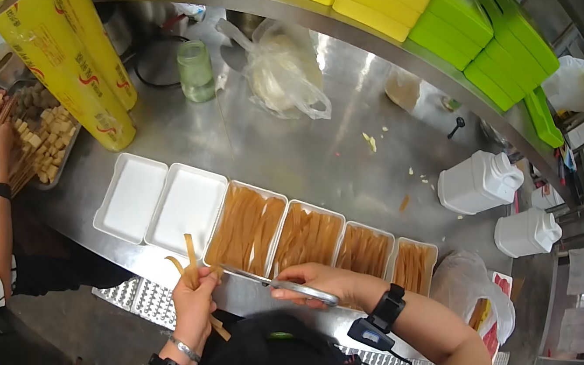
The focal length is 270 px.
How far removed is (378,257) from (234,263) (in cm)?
29.1

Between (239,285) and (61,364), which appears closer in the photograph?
(239,285)

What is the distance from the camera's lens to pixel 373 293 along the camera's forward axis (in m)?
0.343

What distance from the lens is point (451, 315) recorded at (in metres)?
0.292

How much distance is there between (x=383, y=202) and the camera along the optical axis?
582 millimetres

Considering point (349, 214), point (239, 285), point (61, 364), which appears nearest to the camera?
point (239, 285)

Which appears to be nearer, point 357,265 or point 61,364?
point 357,265

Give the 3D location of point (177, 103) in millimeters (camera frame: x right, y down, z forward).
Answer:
(-254, -186, 559)

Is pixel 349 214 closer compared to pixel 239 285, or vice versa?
pixel 239 285

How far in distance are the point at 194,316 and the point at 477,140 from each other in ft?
2.966

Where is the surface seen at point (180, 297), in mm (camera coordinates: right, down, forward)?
(-170, 179, 367)

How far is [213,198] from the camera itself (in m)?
0.490

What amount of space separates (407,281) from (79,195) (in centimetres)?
74.1

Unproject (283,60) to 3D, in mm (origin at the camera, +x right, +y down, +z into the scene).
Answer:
(-10, -232, 478)

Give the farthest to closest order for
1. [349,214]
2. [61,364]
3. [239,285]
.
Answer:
[61,364], [349,214], [239,285]

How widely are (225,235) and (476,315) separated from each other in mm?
651

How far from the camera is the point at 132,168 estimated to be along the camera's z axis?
1.578 ft

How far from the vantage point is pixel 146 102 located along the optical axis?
0.552 metres

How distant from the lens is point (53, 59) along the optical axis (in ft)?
0.732

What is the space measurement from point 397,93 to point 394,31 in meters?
0.318

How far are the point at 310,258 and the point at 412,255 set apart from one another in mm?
240

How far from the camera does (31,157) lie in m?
0.383

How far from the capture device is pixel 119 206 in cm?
44.3
